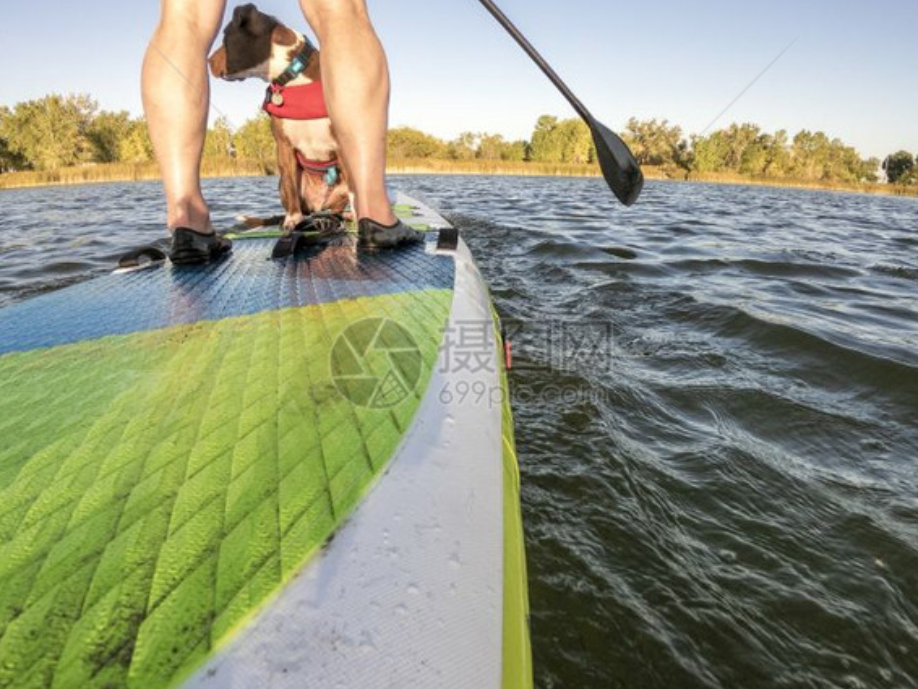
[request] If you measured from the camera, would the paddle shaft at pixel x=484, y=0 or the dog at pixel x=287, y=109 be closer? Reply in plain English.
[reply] In the comparison between the paddle shaft at pixel x=484, y=0 and the dog at pixel x=287, y=109, the closer to the camera is the paddle shaft.
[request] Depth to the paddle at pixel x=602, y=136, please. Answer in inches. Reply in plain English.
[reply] The distance between the lens and the paddle at pixel x=602, y=136 is 52.7 inches.
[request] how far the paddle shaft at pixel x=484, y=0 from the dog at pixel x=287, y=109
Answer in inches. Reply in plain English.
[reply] Between the paddle shaft at pixel x=484, y=0 and the dog at pixel x=287, y=109, the distance is 20.5 inches.
